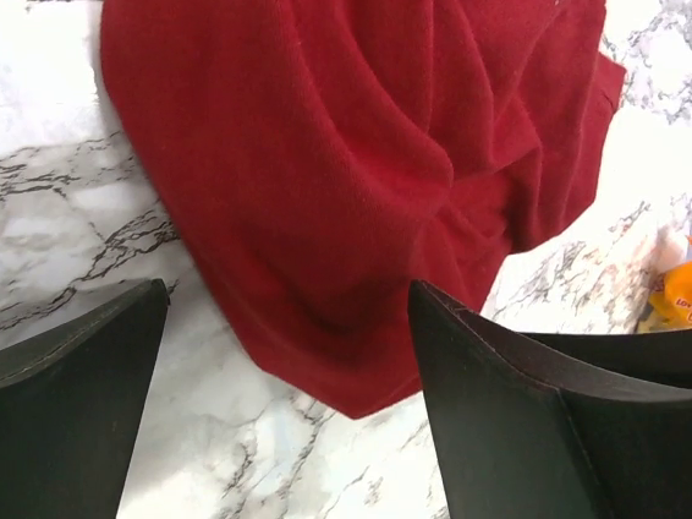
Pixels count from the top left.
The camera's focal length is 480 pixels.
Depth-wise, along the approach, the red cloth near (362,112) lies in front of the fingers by 2.4 cm.
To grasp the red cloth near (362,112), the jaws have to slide right.
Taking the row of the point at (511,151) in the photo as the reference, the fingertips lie below it.
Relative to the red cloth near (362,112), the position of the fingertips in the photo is lower.
